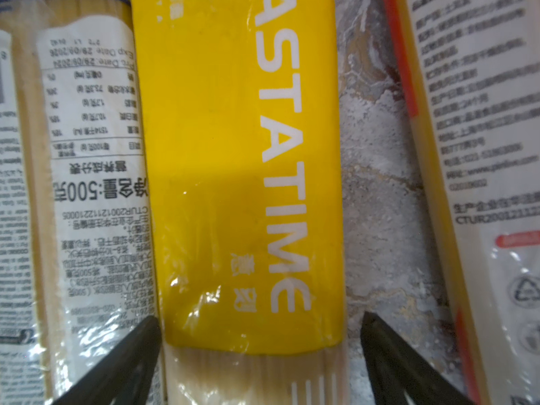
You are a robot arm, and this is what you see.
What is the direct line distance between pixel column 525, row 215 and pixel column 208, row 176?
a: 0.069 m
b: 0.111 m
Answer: b
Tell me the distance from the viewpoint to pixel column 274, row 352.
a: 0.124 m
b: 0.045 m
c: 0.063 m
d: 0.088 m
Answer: d
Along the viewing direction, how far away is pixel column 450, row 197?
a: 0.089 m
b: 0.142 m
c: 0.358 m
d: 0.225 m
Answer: a
